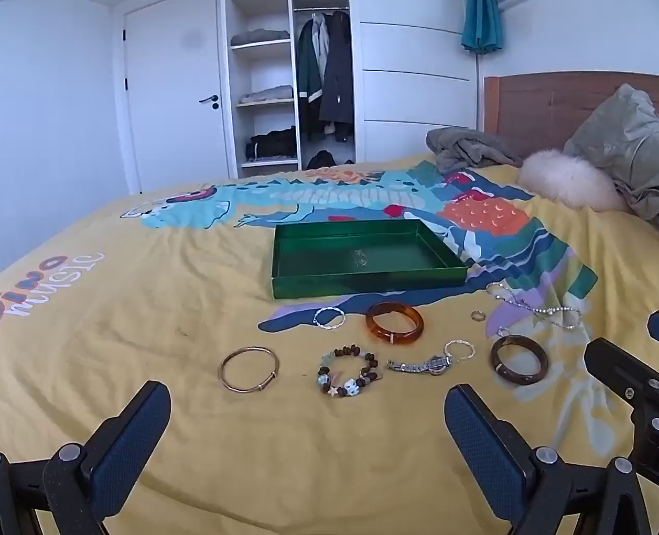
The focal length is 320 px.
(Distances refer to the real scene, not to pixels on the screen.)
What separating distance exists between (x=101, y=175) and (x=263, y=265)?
7.495 feet

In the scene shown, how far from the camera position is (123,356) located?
33.4 cm

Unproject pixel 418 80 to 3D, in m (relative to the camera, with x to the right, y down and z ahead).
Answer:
(0.517, -1.060, 1.565)

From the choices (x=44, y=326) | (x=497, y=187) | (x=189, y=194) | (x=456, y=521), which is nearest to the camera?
(x=456, y=521)

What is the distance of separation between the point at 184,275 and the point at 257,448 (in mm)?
366

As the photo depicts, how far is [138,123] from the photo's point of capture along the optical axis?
6.963ft

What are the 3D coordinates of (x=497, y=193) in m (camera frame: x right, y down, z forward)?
(0.442, -0.200, 0.752)

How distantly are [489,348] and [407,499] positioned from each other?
0.704ft

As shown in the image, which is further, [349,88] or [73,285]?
[349,88]

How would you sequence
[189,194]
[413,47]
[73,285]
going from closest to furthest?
1. [73,285]
2. [189,194]
3. [413,47]

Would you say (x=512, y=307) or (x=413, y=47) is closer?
(x=512, y=307)

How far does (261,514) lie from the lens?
0.200m

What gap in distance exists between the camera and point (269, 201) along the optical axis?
3.000 ft

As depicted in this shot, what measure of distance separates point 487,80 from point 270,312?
1644 millimetres

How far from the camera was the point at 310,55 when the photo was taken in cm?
160.6

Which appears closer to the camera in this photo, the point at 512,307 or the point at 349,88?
the point at 512,307

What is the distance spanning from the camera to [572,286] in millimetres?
398

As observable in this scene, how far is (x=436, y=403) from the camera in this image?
290 millimetres

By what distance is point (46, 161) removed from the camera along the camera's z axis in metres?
1.370

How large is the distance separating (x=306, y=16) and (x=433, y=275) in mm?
1969

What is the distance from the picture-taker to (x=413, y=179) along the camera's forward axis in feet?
3.704

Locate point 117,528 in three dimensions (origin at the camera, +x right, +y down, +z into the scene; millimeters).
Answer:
(-170, 211, 153)

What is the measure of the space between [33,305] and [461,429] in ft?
2.295
